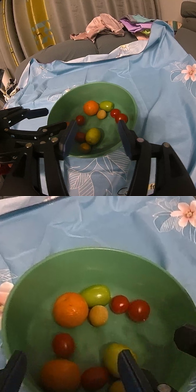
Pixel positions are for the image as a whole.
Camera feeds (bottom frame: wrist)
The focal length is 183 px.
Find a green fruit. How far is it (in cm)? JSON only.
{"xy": [96, 294], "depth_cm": 24.8}
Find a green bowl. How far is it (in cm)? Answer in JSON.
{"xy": [149, 268], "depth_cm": 22.2}
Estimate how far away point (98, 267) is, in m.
0.249
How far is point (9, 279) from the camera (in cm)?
28.7
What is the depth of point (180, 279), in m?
0.319
